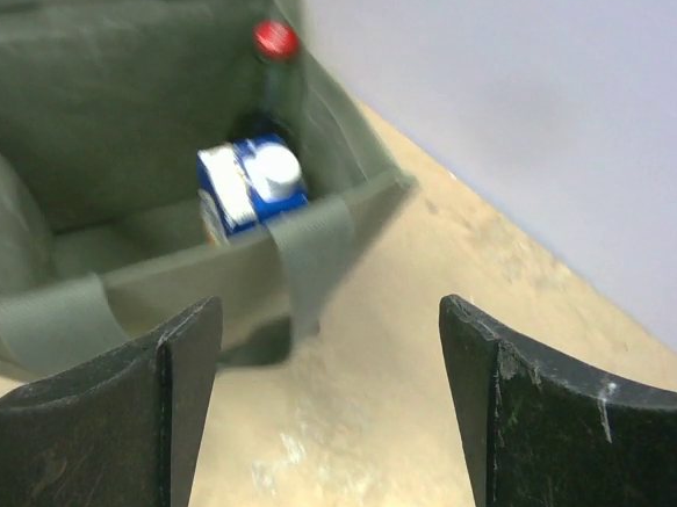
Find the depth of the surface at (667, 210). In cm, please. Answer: 50 centimetres.
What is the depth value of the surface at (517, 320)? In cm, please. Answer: 58 centimetres.
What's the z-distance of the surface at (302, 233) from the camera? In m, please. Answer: 0.21 metres.
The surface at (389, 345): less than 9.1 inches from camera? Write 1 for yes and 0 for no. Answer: 0
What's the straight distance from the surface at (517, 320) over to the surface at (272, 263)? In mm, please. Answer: 438 millimetres.
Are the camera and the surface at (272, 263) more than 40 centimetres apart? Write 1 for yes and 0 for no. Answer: 0
